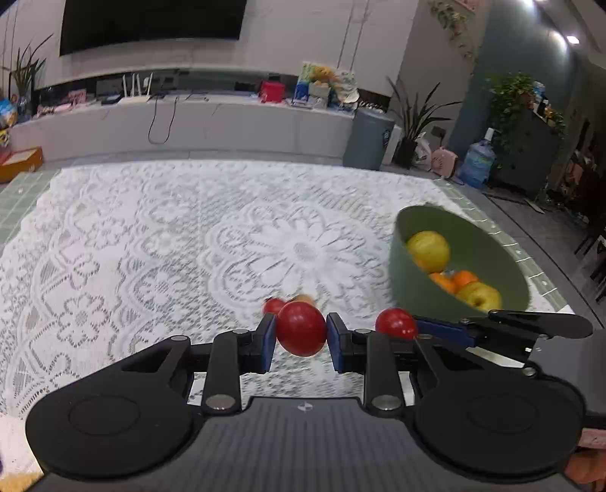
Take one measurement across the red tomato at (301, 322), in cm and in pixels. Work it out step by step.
True size ≈ 3.0 cm
Edges: (301, 301), (301, 356)
Apparent size = 356 - 301 = 55 px
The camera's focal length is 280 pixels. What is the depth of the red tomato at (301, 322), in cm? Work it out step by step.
Depth = focal length × true size / apparent size = 280 × 3.0 / 55 = 15.3 cm
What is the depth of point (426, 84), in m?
1.833
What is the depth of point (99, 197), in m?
0.365
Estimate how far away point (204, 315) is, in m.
0.259
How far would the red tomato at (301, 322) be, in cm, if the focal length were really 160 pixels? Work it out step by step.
Depth = focal length × true size / apparent size = 160 × 3.0 / 55 = 8.7 cm
